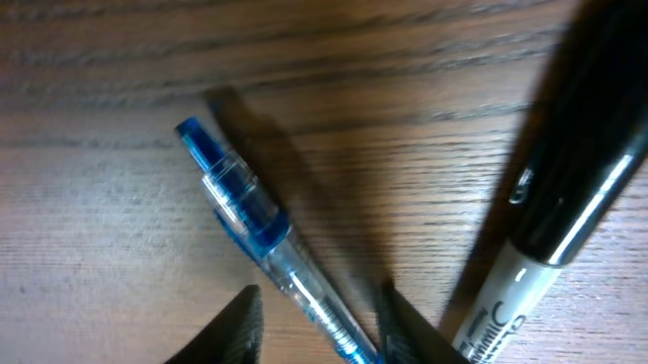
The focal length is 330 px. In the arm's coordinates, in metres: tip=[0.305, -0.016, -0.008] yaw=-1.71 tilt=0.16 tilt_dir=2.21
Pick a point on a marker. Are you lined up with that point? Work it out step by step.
Marker: at (599, 155)
Going straight down, the gripper lands at: (320, 301)
Gap right in the picture ≈ 0.049 m
Gap up in the picture ≈ 0.054 m
Picture right, in the arm's axes = (cos(yaw), sin(yaw)) = (cos(-1.71), sin(-1.71)) = (-0.139, -0.990)
Picture up, in the arm's axes = (-sin(yaw), cos(yaw)) = (0.990, -0.139)
Move = gap right · picture right + gap up · picture up = 0.049 · (-0.139, -0.990) + 0.054 · (0.990, -0.139) = (0.047, -0.056) m
New position = tip + move = (0.305, -0.016) + (0.047, -0.056) = (0.352, -0.072) m
Length of the move = √(0.047² + (-0.056)²) = 0.073 m
Lined up (within 0.02 m)? 0.073 ≥ 0.02, so no
